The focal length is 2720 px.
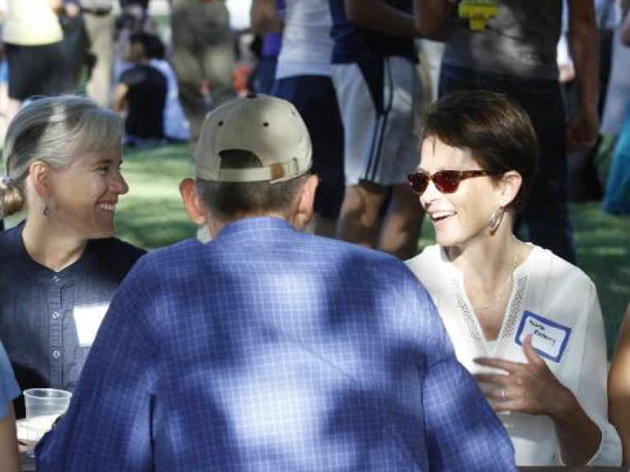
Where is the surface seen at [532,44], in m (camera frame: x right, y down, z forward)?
(0.82, -0.72, 10.21)

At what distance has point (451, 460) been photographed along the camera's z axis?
14.5ft

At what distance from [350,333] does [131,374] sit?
354 mm

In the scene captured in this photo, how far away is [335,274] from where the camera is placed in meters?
4.34

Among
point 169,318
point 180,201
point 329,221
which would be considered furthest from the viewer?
point 180,201

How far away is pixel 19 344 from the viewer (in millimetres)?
6879

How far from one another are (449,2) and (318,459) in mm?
6113

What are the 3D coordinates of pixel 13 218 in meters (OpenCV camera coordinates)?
(-1.81, -0.10, 16.29)

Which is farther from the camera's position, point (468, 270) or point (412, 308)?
point (468, 270)

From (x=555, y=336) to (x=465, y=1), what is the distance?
4016 mm

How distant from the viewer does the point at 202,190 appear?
4.62 metres

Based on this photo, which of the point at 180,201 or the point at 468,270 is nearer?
the point at 468,270

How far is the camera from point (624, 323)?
20.6ft

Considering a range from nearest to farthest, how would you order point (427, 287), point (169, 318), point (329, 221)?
point (169, 318), point (427, 287), point (329, 221)

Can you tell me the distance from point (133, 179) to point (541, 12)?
10696 mm

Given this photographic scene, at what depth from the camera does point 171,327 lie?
4.23m

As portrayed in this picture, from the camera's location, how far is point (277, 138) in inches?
184

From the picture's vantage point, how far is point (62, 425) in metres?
4.43

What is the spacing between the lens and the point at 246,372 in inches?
167

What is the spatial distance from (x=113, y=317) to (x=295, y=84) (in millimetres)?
7961

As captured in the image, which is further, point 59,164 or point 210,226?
point 59,164

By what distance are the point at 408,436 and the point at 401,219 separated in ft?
23.9

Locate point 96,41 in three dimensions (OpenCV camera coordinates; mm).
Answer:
(-1940, -1726, 24153)
